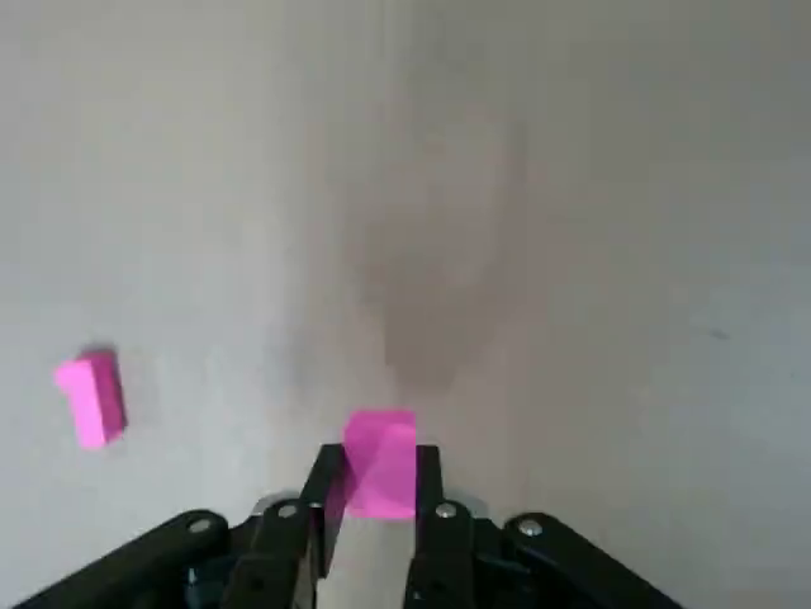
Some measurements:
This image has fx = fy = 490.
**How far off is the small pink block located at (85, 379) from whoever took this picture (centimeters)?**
roughly 19.9 cm

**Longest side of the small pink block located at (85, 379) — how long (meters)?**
roughly 0.038 m

